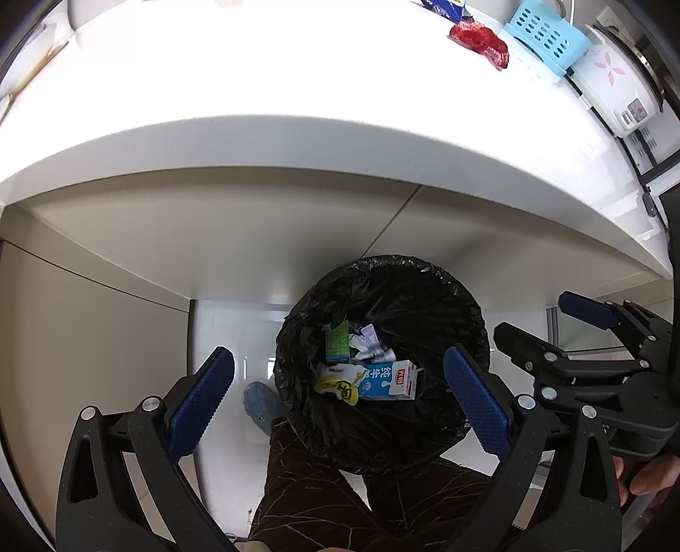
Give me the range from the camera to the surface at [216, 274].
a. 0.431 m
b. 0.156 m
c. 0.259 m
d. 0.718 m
a. 0.431 m
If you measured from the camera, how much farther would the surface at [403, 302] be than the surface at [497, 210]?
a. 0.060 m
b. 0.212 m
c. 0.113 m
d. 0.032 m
b. 0.212 m
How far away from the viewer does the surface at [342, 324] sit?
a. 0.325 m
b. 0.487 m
b. 0.487 m
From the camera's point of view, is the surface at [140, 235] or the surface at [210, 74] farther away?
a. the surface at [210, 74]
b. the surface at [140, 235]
b. the surface at [140, 235]
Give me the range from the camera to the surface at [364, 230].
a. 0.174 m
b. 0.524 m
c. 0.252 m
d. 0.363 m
c. 0.252 m
